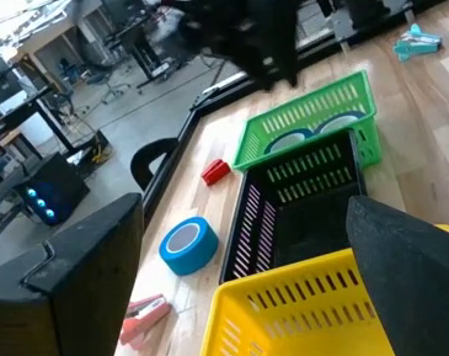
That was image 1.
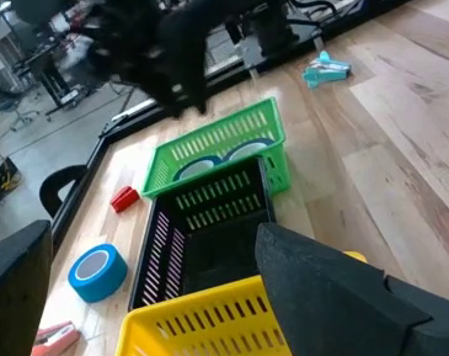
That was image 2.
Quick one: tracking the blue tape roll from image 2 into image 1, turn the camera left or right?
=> right
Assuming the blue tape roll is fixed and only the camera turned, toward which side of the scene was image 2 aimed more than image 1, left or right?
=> right
